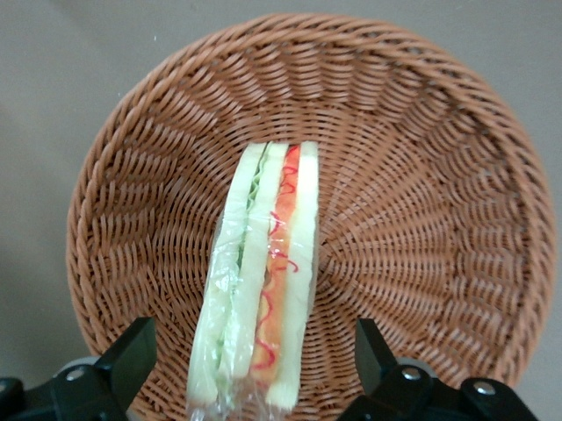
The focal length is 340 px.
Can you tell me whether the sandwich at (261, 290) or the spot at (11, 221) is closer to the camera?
The sandwich at (261, 290).
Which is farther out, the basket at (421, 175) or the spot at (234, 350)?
The basket at (421, 175).
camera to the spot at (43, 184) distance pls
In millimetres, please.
Around 257 millimetres.
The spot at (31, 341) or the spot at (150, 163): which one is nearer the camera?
The spot at (150, 163).
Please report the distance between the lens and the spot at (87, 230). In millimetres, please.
Around 207 millimetres.
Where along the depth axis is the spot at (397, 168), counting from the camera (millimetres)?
Around 232 millimetres.
